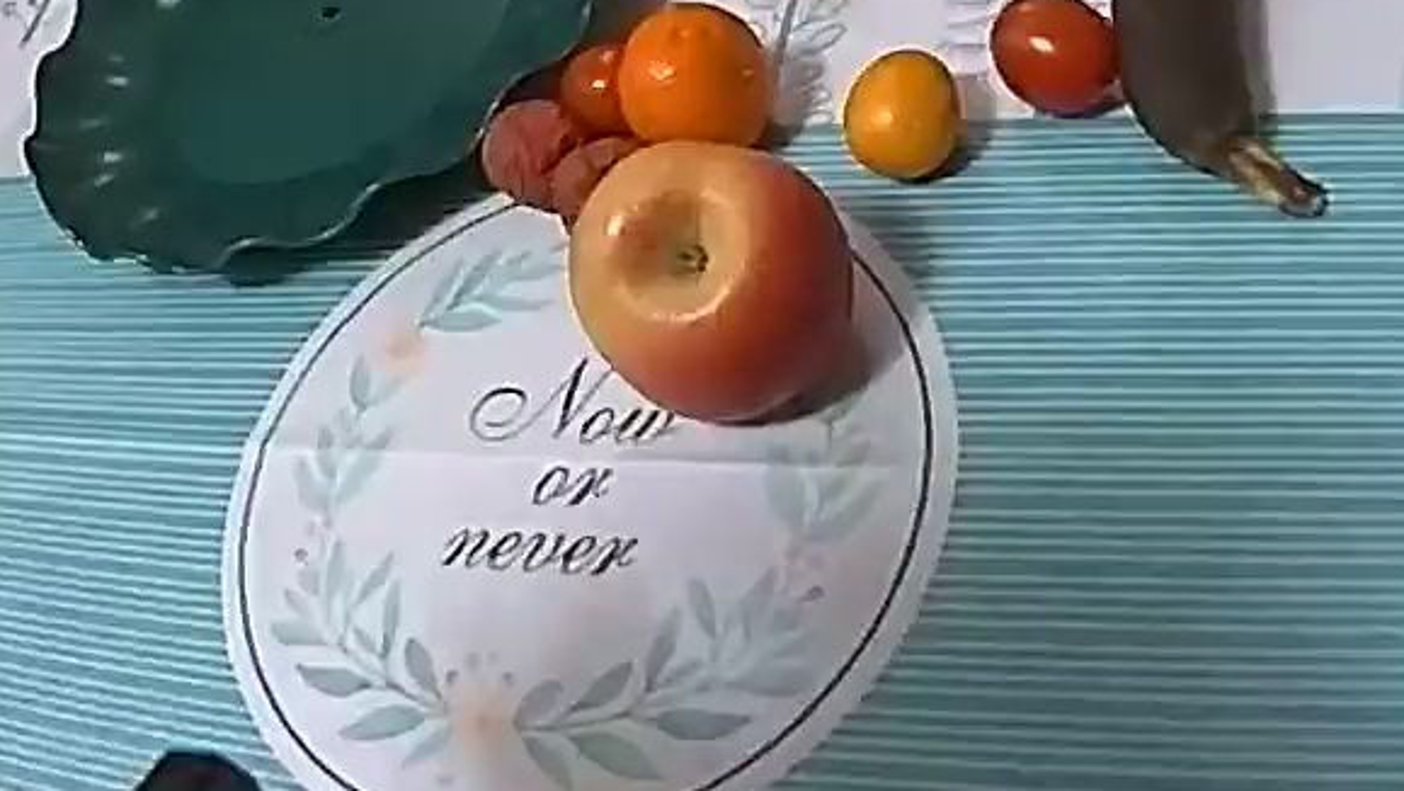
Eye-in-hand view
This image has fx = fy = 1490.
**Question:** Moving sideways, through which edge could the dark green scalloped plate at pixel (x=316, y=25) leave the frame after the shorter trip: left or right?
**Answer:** left

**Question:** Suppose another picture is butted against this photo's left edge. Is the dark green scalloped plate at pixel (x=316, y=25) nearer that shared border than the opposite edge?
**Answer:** yes

